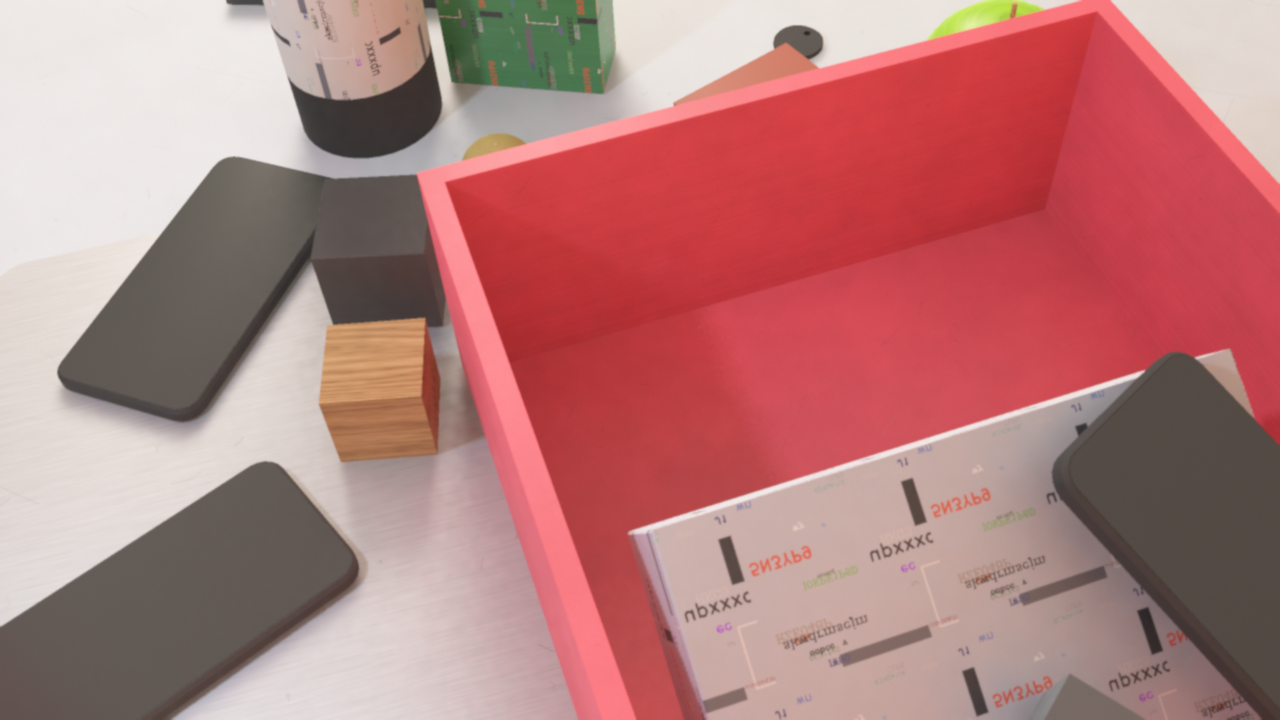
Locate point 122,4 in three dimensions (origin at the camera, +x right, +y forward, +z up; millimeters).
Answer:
(-306, 807, 210)

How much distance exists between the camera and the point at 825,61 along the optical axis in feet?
2.450

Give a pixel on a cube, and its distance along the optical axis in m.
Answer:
[377, 252], 0.600 m

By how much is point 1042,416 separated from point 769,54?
32.0 cm

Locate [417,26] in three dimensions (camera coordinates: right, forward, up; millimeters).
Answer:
(-111, 681, 166)

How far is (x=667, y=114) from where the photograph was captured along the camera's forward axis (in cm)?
54.5

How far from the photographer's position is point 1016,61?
58.0 centimetres

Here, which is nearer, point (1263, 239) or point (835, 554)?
point (835, 554)

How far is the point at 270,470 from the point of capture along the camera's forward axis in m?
0.582

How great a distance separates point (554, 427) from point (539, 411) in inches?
0.44

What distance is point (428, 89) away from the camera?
71.1 cm

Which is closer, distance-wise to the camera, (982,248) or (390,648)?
(390,648)

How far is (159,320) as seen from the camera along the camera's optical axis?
2.092 ft

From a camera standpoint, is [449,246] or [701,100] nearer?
[449,246]

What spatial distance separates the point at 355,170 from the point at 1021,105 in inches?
13.14

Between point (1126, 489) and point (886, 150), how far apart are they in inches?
9.17

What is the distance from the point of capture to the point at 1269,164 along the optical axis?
68.2 cm

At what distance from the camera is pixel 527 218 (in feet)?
1.821
